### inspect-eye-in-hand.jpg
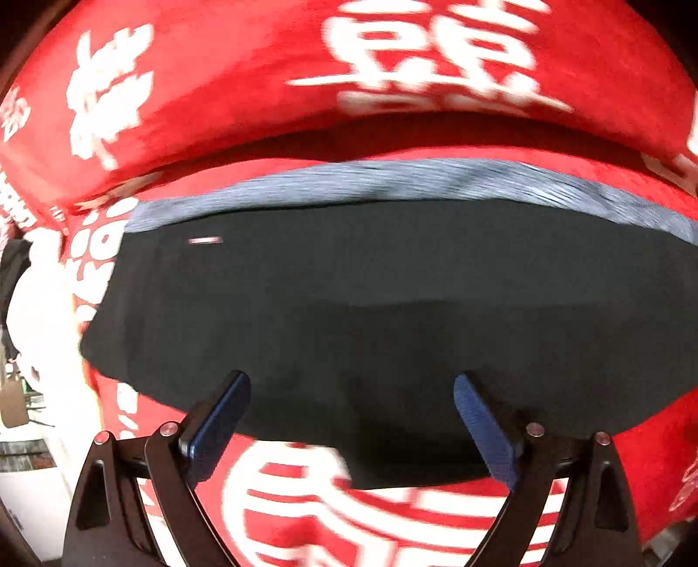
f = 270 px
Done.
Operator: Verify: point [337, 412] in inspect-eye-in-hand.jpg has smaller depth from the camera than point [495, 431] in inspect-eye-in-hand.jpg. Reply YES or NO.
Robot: NO
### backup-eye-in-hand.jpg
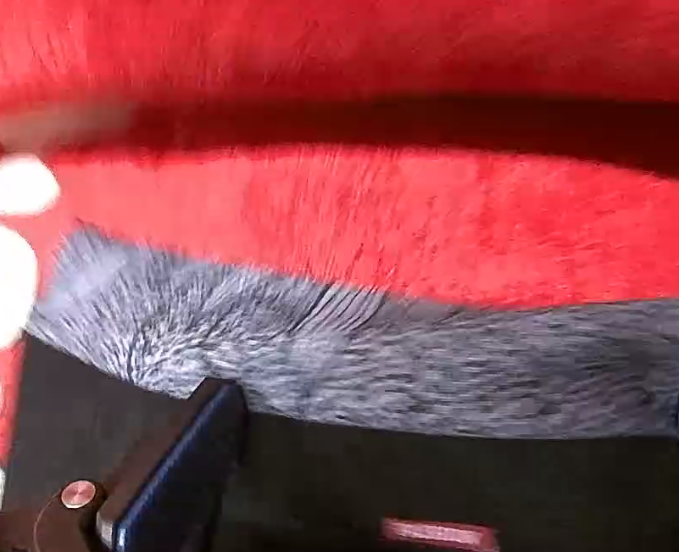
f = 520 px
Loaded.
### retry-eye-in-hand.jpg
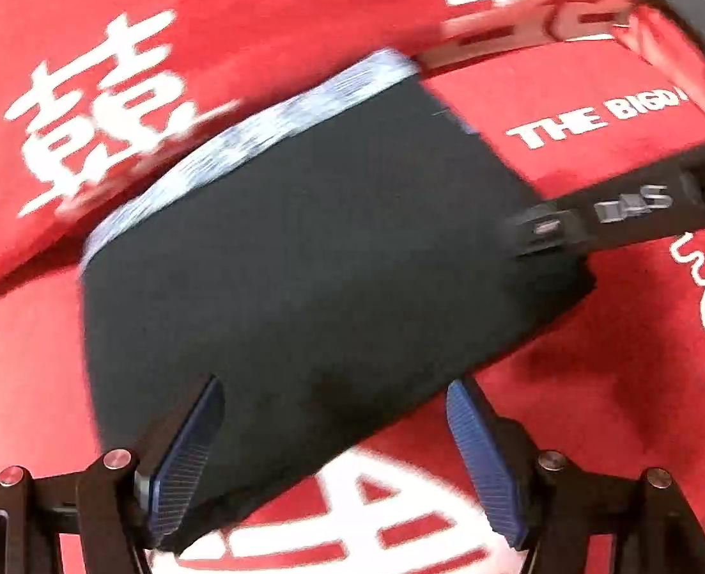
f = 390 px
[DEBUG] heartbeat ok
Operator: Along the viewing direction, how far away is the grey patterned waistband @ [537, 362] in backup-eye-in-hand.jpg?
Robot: 144mm
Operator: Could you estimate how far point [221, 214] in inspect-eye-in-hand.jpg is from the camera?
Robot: 246mm
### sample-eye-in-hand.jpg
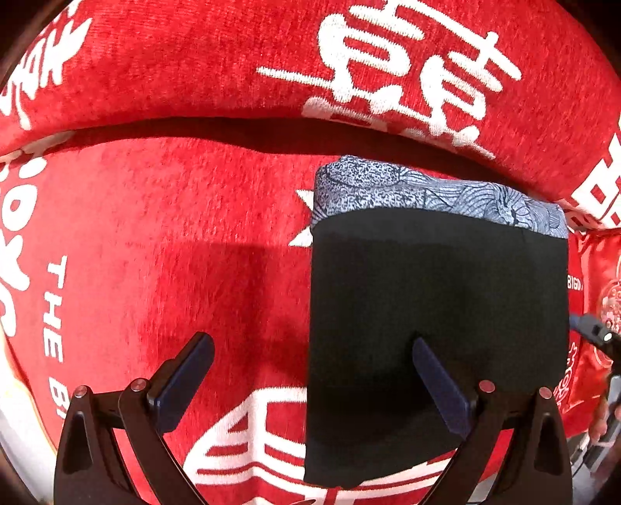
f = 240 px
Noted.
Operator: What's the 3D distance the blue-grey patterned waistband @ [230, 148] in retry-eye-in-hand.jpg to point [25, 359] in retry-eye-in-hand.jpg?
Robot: 276mm
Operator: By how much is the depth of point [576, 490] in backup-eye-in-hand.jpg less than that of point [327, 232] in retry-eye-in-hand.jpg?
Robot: 101mm
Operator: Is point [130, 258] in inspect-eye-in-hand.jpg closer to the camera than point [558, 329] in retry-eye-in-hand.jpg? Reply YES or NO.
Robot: NO
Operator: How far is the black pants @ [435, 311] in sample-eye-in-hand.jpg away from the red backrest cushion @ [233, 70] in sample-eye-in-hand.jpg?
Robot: 220mm
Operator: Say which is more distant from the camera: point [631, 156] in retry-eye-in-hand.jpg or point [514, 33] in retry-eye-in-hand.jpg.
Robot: point [514, 33] in retry-eye-in-hand.jpg
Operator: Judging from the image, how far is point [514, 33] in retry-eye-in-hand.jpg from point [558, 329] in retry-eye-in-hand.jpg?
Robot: 286mm
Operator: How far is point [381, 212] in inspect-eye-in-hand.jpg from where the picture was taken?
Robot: 202mm
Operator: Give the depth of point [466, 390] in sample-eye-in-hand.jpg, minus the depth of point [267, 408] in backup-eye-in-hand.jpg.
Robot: -109mm
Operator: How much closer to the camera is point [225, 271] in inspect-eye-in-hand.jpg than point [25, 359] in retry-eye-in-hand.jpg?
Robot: 48mm
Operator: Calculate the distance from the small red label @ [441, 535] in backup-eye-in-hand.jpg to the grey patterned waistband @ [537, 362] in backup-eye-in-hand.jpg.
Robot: 61mm
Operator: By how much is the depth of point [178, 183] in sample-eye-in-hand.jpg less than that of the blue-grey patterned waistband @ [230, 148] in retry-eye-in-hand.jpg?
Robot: 75mm
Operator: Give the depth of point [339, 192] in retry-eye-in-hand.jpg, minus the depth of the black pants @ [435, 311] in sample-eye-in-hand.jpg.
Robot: 115mm
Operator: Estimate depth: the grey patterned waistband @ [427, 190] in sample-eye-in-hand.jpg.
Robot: 148mm
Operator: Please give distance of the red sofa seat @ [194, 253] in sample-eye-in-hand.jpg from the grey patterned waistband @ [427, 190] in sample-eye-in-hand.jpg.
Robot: 202mm
